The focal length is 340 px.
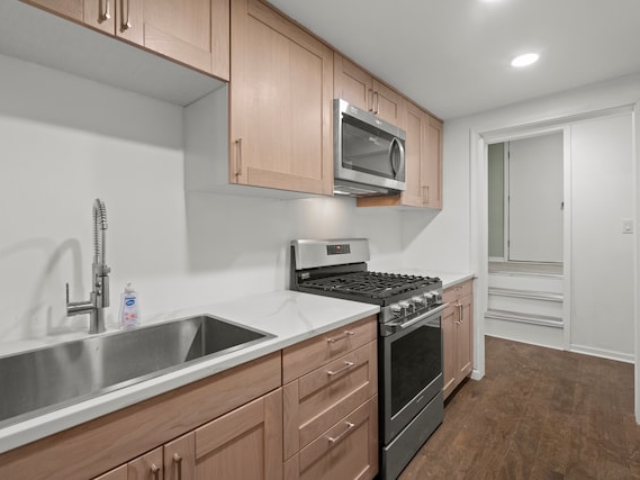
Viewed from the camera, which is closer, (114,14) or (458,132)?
(114,14)

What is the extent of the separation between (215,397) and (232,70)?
1.16 metres

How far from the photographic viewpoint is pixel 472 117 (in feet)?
9.21

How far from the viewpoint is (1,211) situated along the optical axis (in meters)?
1.10

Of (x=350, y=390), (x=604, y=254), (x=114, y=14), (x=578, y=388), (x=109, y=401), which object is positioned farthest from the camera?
(x=604, y=254)

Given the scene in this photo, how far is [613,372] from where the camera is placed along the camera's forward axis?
2.95 m

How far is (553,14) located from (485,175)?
1.43 metres

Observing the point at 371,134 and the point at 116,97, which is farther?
the point at 371,134

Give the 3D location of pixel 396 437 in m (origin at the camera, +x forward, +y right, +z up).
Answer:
(1.69, 0.38, -0.99)

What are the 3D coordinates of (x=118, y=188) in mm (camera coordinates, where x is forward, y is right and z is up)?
(1364, -819, 211)

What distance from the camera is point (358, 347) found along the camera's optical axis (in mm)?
1490

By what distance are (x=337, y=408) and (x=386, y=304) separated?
51 cm

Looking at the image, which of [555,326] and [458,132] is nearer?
[458,132]

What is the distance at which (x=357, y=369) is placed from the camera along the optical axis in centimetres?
149

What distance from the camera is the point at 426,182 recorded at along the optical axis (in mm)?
2713

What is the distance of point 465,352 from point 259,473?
207cm

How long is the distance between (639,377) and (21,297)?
3237mm

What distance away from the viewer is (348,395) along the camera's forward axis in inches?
56.6

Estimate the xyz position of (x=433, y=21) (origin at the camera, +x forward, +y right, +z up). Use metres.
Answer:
(1.58, 0.53, 1.02)

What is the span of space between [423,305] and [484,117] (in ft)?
5.75

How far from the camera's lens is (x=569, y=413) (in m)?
2.29

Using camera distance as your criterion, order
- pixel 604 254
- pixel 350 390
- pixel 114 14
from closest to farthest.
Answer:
1. pixel 114 14
2. pixel 350 390
3. pixel 604 254

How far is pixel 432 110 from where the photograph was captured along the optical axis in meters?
2.71
